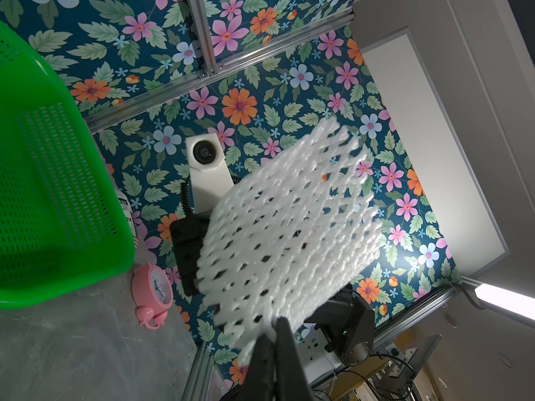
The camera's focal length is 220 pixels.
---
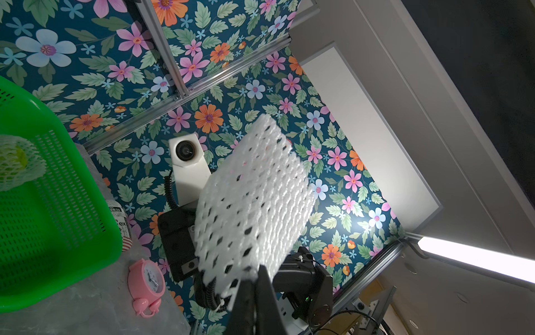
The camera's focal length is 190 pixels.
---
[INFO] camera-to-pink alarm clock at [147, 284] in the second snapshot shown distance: 516 mm
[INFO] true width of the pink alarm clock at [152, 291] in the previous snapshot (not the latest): 99 mm
